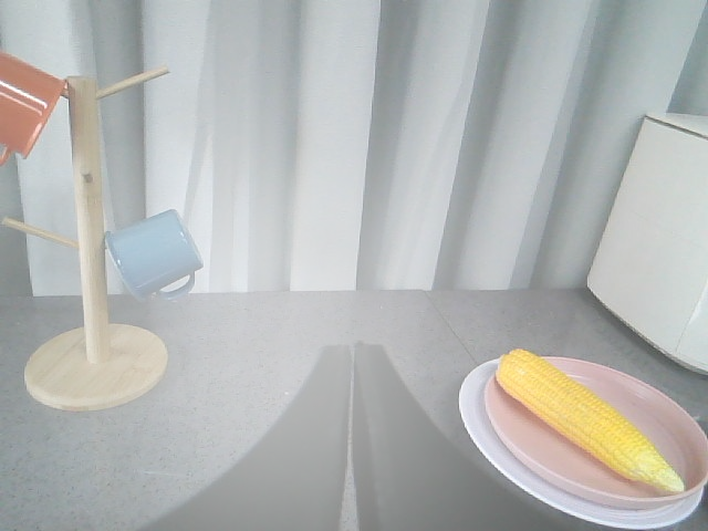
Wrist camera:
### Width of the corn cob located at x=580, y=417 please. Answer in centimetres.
4.9 cm

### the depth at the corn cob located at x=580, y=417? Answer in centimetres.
50.2 cm

